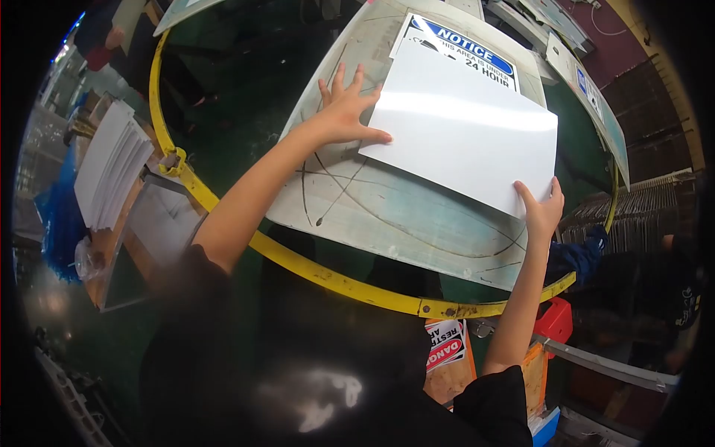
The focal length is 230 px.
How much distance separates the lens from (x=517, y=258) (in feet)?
1.237

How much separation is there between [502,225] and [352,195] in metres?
0.287

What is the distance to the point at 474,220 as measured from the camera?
37.1 centimetres

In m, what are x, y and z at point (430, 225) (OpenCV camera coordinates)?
(0.111, -0.003, 0.362)

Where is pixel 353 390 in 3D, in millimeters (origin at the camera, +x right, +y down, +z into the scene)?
(-10, 184, 211)

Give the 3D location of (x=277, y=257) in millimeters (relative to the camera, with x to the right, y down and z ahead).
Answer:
(-178, 63, 457)

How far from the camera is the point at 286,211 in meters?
0.331

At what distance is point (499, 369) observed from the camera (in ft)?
0.862

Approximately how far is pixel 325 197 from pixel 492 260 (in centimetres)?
31.4

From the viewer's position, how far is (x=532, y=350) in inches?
18.97

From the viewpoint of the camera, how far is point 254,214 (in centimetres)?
24.0

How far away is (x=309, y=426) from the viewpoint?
16.0 cm

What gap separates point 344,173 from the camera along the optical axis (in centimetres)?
34.4

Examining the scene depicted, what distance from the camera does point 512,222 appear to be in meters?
0.379

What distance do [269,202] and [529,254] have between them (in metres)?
0.388

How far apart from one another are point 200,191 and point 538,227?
68.6 centimetres

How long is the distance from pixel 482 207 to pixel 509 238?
87mm
